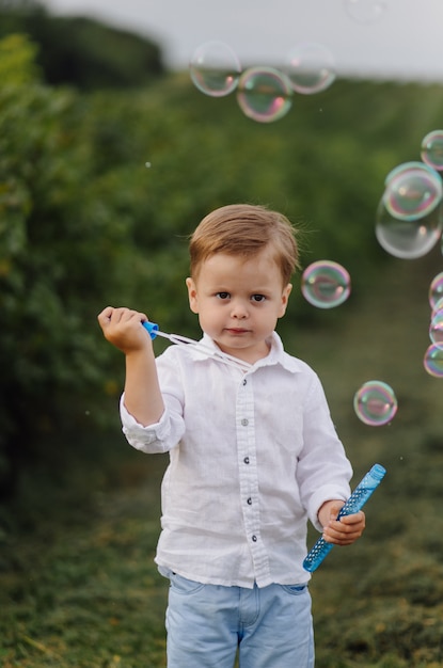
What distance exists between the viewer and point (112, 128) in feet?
25.7

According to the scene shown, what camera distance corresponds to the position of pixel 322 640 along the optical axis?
368cm

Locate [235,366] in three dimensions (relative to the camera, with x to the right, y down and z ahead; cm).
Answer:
(3, 8, 236)

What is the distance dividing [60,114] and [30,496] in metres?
2.24

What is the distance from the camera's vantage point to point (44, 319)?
15.1 ft

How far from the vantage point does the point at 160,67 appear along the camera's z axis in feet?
85.0

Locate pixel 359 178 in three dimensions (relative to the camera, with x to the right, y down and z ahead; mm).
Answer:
(2039, -2299, 14438)

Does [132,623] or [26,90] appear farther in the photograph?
[26,90]

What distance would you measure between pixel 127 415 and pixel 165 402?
0.14 m

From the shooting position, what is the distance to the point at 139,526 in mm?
4844

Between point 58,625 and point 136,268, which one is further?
point 136,268

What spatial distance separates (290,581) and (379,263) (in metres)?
13.4

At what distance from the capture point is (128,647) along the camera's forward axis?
354cm

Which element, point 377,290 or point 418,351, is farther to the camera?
point 377,290

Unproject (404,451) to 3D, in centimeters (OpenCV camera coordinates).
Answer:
(117, 75, 624)

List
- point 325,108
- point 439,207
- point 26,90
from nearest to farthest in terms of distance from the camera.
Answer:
point 439,207, point 26,90, point 325,108

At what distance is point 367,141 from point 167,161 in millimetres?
17499

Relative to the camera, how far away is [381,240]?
4211mm

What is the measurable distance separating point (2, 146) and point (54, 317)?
2.73 ft

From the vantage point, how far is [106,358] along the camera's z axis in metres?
4.96

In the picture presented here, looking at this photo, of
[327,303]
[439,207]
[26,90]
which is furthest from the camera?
[26,90]

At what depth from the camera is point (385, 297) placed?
13.4 m

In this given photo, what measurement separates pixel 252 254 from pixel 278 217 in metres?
0.18
